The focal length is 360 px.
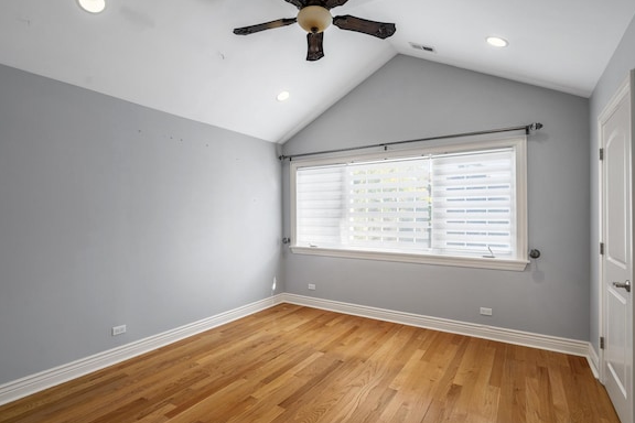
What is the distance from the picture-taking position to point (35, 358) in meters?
2.72

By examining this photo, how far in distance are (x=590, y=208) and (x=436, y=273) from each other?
1535 mm

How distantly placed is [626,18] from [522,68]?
1.20 metres

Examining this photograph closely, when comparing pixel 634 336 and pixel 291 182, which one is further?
pixel 291 182

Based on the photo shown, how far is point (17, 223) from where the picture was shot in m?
2.64

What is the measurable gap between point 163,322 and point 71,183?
62.5 inches

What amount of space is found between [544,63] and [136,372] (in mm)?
4254

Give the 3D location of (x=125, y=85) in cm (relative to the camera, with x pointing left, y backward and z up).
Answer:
(169, -316, 111)

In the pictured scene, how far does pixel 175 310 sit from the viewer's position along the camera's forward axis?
3.73m

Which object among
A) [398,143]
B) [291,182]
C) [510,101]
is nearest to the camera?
[510,101]

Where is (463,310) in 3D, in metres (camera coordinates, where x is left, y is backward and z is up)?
(-1.56, -3.84, -1.06)

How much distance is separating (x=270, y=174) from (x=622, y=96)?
376 centimetres

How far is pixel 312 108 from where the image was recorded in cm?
467

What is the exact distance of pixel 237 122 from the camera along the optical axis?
4303mm

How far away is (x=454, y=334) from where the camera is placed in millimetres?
3846

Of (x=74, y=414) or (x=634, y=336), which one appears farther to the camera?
(x=74, y=414)

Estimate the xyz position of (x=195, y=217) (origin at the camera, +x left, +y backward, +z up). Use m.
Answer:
(1.34, -3.95, -0.07)

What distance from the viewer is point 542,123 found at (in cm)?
345

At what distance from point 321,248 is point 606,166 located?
3128 mm

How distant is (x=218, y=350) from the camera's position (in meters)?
3.46

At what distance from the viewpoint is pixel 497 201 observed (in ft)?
12.0

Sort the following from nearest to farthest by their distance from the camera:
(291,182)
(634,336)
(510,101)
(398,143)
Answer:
(634,336)
(510,101)
(398,143)
(291,182)

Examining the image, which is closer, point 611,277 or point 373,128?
point 611,277
